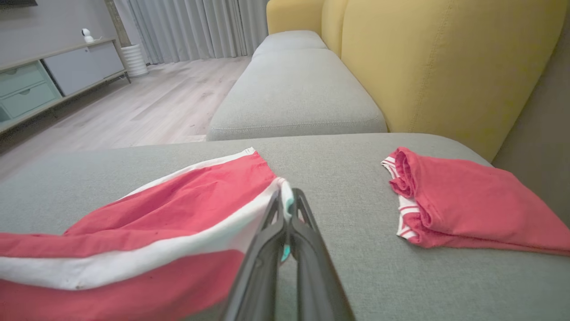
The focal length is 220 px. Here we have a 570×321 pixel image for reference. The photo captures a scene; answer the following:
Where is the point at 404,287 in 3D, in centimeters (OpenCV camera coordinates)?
(12.4, 11.4, 22.4)

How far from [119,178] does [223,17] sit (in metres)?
3.62

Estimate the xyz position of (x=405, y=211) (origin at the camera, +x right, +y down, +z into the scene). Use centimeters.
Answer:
(15.7, 4.3, 28.3)

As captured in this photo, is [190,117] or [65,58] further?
[65,58]

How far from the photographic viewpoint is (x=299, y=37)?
6.101 ft

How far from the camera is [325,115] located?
638 mm

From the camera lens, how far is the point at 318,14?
7.626 ft

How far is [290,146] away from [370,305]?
0.32 m

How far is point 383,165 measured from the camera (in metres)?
0.38

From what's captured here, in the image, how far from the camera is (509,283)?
21.9 cm

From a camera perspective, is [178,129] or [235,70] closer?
[178,129]

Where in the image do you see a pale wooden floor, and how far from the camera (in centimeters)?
(156, 103), 195.7 centimeters

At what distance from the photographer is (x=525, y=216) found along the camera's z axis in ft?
0.85

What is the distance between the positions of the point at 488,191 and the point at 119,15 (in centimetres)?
409.1

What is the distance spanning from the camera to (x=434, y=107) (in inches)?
21.59

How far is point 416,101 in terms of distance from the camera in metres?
0.57

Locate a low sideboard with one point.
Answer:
[49, 76]

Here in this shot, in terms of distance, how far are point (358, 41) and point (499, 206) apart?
1.02 m

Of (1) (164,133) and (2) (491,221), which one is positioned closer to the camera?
(2) (491,221)
